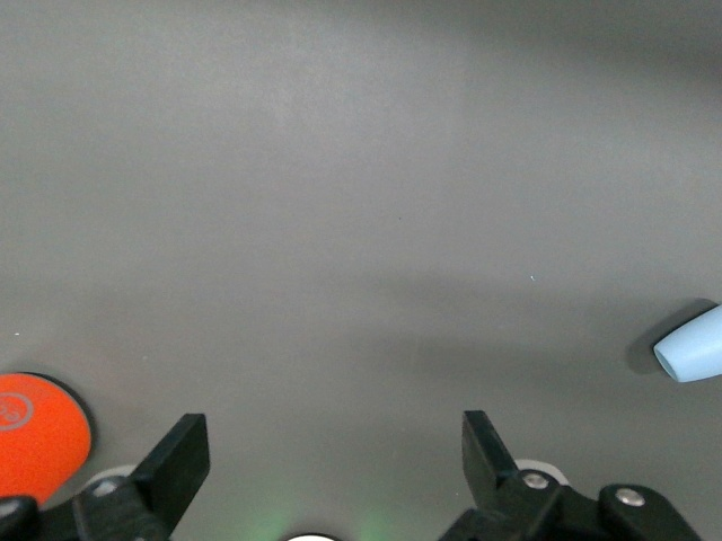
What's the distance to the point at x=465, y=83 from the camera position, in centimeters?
51.7 cm
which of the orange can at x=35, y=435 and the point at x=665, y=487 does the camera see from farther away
The point at x=665, y=487
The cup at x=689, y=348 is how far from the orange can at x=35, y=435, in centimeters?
83.2 cm
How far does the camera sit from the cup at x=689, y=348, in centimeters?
53.7 cm
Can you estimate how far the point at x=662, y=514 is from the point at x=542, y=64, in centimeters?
53.3 cm
